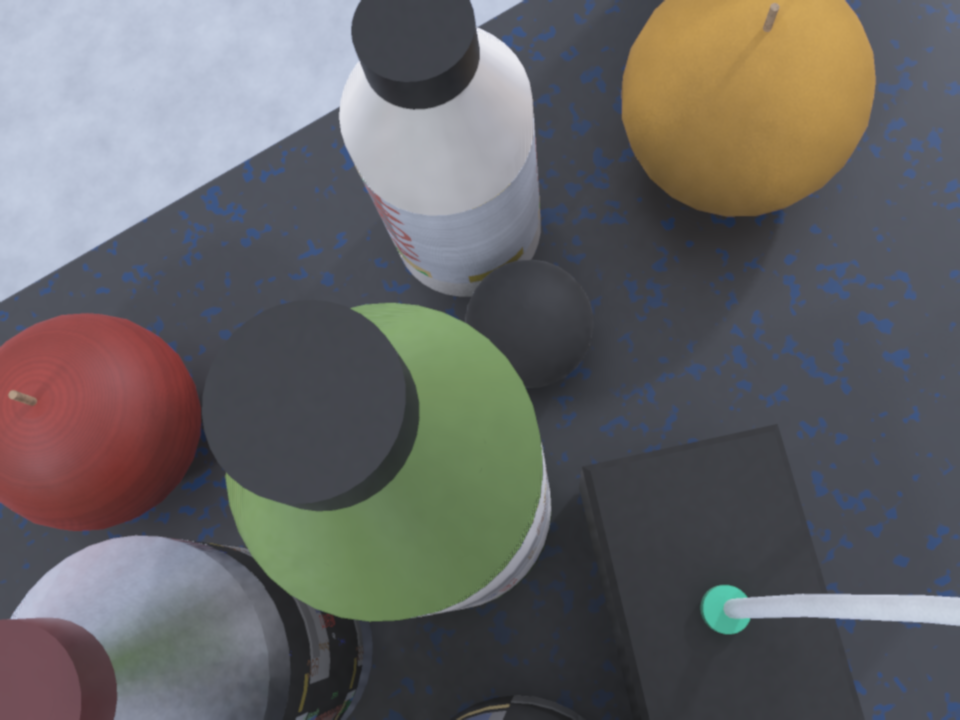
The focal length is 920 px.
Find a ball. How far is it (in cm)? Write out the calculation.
Location: (534, 319)
Edge pixels: (493, 271), (578, 364)
Apparent size = sqrt((578 - 493)**2 + (364 - 271)**2) = 126 px
Real size ~ 4.1 cm
Distance from the camera = focal length * real size / apparent size = 920 * 4.1 / 126 = 29.9 cm
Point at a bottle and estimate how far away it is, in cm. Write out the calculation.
Location: (443, 139)
Edge pixels: (349, 152), (534, 139)
Apparent size = sqrt((534 - 349)**2 + (152 - 139)**2) = 185 px
Real size ~ 5.1 cm
Distance from the camera = focal length * real size / apparent size = 920 * 5.1 / 185 = 25.4 cm
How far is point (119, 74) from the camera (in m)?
1.264
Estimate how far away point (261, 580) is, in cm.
22.4
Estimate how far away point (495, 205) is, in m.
0.267
